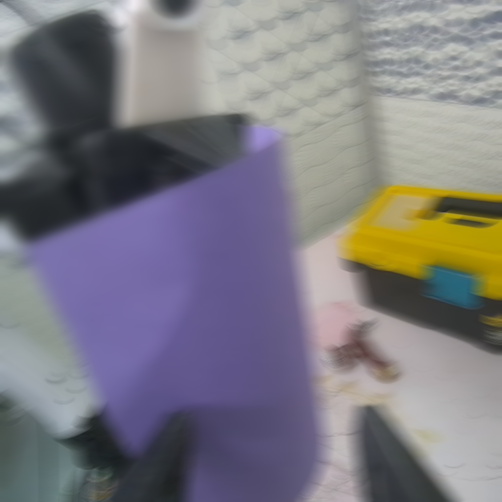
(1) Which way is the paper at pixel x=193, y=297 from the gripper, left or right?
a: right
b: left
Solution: b
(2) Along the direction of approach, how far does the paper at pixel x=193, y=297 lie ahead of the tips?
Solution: 0.009 metres.
